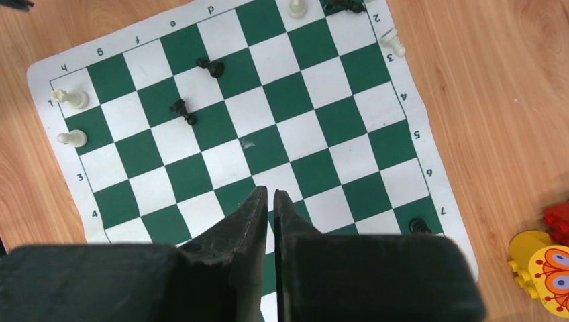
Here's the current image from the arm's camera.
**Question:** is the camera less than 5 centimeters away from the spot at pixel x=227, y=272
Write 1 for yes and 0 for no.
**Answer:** 0

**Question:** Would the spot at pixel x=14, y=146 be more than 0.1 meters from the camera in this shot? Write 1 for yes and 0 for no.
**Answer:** 1

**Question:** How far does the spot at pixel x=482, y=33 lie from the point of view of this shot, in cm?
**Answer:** 25.5 centimeters

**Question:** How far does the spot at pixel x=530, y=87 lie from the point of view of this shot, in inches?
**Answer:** 10.1 inches

